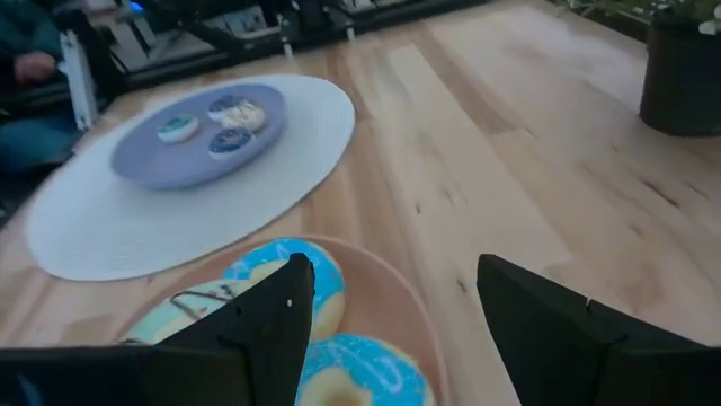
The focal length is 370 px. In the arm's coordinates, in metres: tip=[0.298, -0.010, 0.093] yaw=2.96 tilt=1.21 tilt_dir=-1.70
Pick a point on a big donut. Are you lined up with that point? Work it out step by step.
Big donut: pixel (266, 258)
Going straight down, the gripper lands at: (411, 373)
Error right in the image ≈ -0.080 m
Error up in the image ≈ 0.077 m
Image right, in the arm's axes = (cos(yaw), sin(yaw)) = (cos(2.96), sin(2.96)) = (-0.984, 0.181)
Image up, in the arm's axes = (-sin(yaw), cos(yaw)) = (-0.181, -0.984)
Move = error right × image right + error up × image up = -0.080 × (-0.984, 0.181) + 0.077 × (-0.181, -0.984) = (0.065, -0.090) m
Goal = tip + move = (0.298, -0.010) + (0.065, -0.090) = (0.363, -0.100) m
Distance to move = √(0.065² + (-0.090)²) = 0.111 m
Lined up (within 0.02 m)? 0.111 ≥ 0.02, so no
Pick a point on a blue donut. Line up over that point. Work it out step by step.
Blue donut: pixel (358, 371)
Going straight down, the gripper lands at: (411, 373)
Error right in the image ≈ -0.023 m
Error up in the image ≈ 0.002 m
Image right, in the arm's axes = (cos(yaw), sin(yaw)) = (cos(2.96), sin(2.96)) = (-0.984, 0.181)
Image up, in the arm's axes = (-sin(yaw), cos(yaw)) = (-0.181, -0.984)
Move = error right × image right + error up × image up = -0.023 × (-0.984, 0.181) + 0.002 × (-0.181, -0.984) = (0.022, -0.006) m
Goal = tip + move = (0.298, -0.010) + (0.022, -0.006) = (0.320, -0.016) m
Distance to move = √(0.022² + (-0.006)²) = 0.023 m
Lined up before moving (within 0.02 m)? 0.023 ≥ 0.02, so no
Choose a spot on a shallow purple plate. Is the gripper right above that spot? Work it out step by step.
Shallow purple plate: pixel (161, 165)
Going straight down, the gripper lands at: (411, 373)
Error right in the image ≈ -0.245 m
Error up in the image ≈ 0.253 m
Image right, in the arm's axes = (cos(yaw), sin(yaw)) = (cos(2.96), sin(2.96)) = (-0.984, 0.181)
Image up, in the arm's axes = (-sin(yaw), cos(yaw)) = (-0.181, -0.984)
Move = error right × image right + error up × image up = -0.245 × (-0.984, 0.181) + 0.253 × (-0.181, -0.984) = (0.195, -0.293) m
Goal = tip + move = (0.298, -0.010) + (0.195, -0.293) = (0.493, -0.303) m
Distance to move = √(0.195² + (-0.293)²) = 0.352 m
Lined up (within 0.02 m)? 0.352 ≥ 0.02, so no
